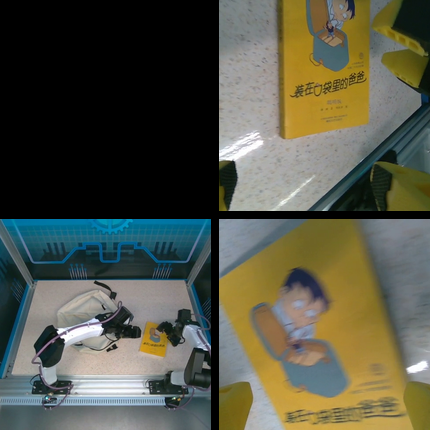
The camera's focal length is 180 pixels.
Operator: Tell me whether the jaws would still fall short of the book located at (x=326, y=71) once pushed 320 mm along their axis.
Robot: No.
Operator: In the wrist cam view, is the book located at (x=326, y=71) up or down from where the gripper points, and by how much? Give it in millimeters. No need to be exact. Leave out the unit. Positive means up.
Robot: 3
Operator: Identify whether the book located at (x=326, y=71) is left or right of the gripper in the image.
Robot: right
